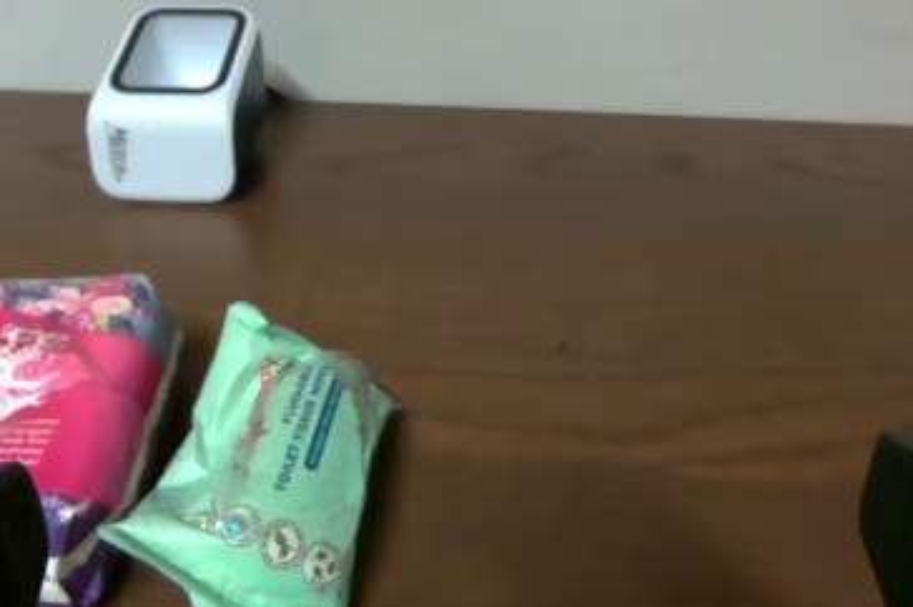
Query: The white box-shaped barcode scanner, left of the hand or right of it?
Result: left
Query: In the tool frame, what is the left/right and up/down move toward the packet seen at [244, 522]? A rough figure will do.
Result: left: 2 inches / down: 4 inches
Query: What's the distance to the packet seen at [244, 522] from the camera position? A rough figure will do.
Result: ~10 inches
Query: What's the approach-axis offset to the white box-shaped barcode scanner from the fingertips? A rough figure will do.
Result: ~15 inches
